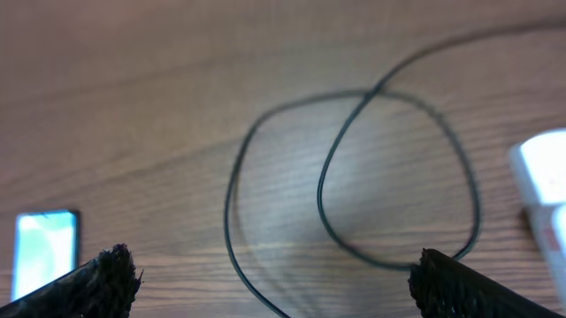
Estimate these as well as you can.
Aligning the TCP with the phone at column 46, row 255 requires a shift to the left.
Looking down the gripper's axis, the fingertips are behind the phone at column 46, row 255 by 7 in.
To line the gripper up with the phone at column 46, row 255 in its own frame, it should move 11 in to the left and 6 in down.
